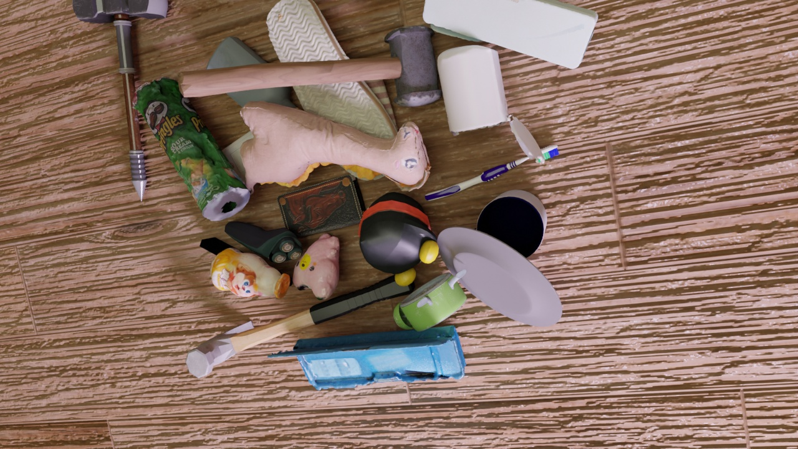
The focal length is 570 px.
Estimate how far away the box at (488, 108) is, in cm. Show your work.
Opposite edges: (485, 47), (538, 163)
Physical span ≈ 15.8 cm
Span in pixels = √((538 − 485)² + (163 − 47)²) = 128 px
Distance = focal length × physical span / span in pixels = 570 × 15.8 / 128 = 70.4 cm
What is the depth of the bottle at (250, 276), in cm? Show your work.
Opposite edges: (211, 266), (289, 285)
Physical span ≈ 11.5 cm
Span in pixels = √((289 − 211)² + (285 − 266)²) = 80 px
Distance = focal length × physical span / span in pixels = 570 × 11.5 / 80 = 81.9 cm
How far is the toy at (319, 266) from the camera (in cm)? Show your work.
Opposite edges: (325, 233), (325, 299)
Physical span ≈ 9.5 cm
Span in pixels = 299 − 233 = 66 px
Distance = focal length × physical span / span in pixels = 570 × 9.5 / 66 = 82.0 cm
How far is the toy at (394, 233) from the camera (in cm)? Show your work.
Opposite edges: (374, 200), (430, 263)
Physical span ≈ 11.1 cm
Span in pixels = √((430 − 374)² + (263 − 200)²) = 84 px
Distance = focal length × physical span / span in pixels = 570 × 11.1 / 84 = 75.3 cm
